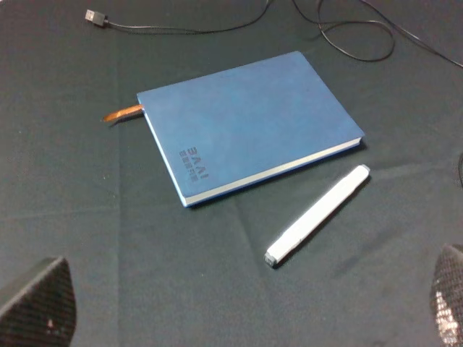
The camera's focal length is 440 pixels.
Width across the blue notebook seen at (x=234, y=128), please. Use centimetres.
Around 21 cm
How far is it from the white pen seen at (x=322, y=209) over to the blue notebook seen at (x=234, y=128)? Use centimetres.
Around 13 cm
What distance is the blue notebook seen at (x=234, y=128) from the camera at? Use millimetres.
Around 466 mm
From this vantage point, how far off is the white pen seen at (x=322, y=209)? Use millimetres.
Around 429 mm
